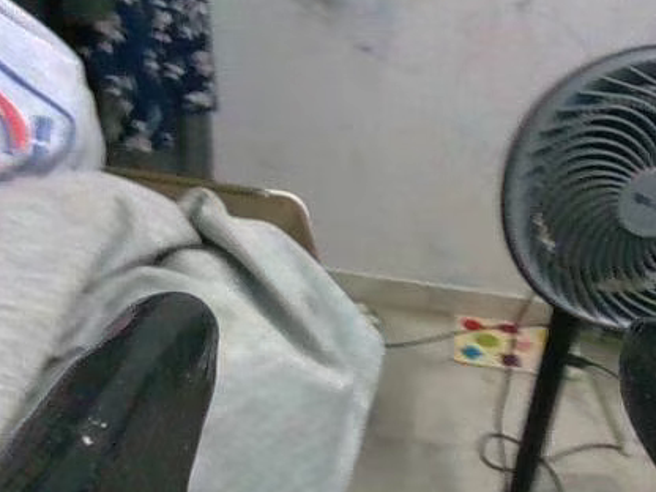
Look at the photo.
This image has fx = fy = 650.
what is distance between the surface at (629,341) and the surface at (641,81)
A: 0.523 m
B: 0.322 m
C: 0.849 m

A: 0.523 m

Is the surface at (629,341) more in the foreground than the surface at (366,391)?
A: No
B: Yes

B: Yes

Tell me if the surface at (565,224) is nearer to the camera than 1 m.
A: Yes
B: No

A: Yes

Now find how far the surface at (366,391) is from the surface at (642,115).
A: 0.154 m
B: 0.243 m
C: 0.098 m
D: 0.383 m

D: 0.383 m

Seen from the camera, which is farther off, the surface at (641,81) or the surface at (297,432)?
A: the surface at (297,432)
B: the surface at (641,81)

B: the surface at (641,81)

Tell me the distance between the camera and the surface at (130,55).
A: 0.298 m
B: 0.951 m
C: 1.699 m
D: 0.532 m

B: 0.951 m

